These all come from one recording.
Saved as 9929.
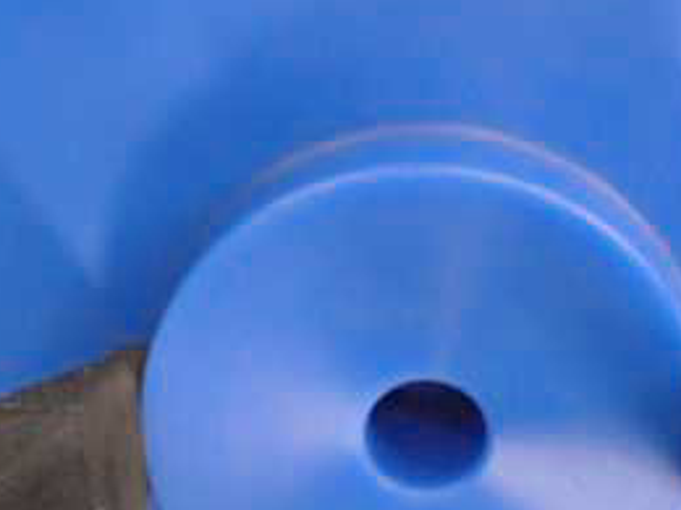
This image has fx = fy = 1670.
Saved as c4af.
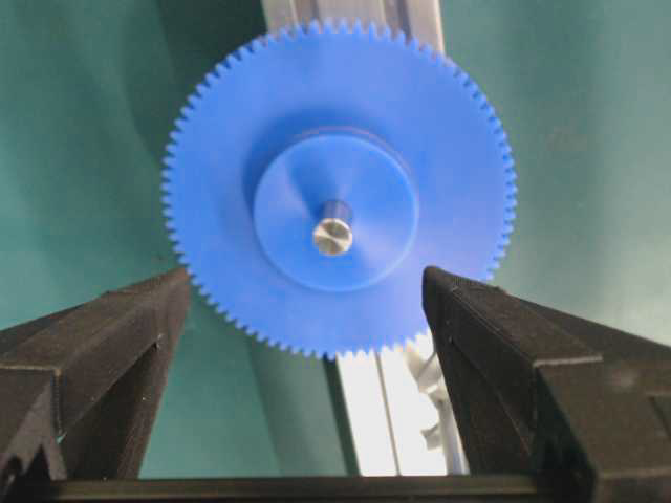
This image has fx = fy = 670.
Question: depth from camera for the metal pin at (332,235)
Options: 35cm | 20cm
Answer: 20cm

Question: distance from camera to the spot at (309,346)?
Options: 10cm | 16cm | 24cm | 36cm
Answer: 24cm

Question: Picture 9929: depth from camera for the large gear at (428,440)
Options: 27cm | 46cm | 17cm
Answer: 17cm

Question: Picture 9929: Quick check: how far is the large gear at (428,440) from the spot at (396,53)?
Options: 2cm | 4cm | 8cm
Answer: 4cm

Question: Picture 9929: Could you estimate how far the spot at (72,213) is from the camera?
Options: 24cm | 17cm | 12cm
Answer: 17cm

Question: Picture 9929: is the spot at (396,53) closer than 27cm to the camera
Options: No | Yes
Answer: Yes

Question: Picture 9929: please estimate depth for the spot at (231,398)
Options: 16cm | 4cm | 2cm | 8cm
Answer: 16cm

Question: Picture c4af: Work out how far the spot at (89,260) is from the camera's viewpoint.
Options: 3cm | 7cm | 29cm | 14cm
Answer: 29cm

